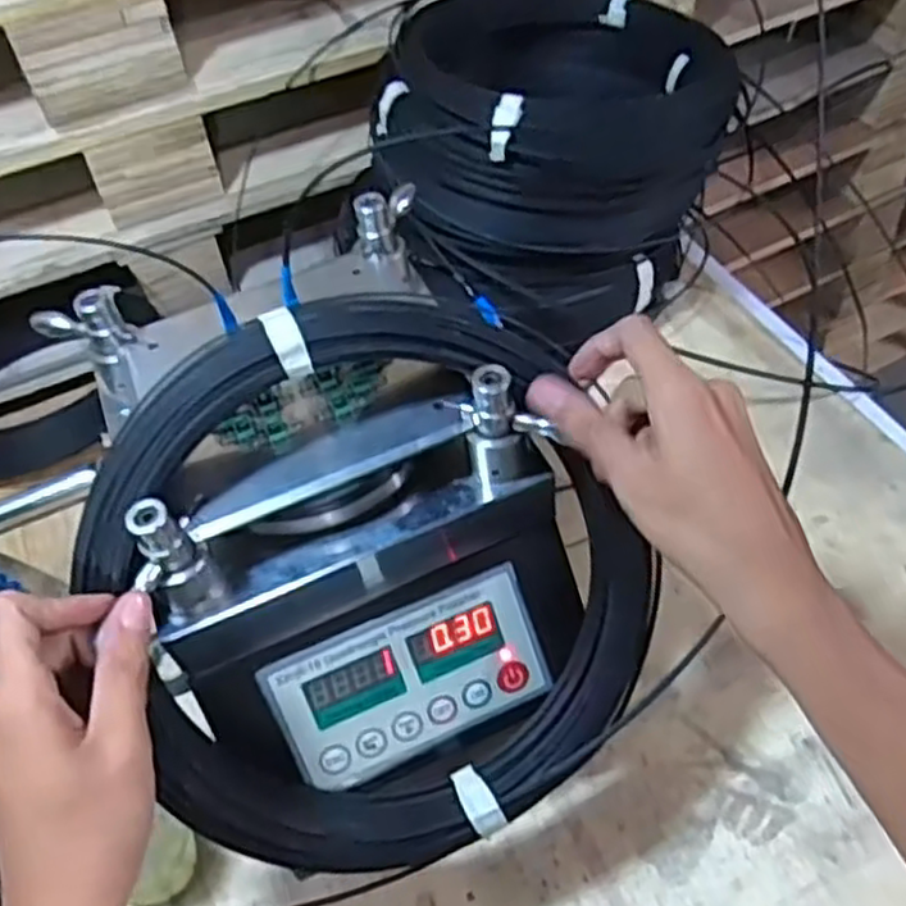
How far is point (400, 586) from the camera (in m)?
0.445
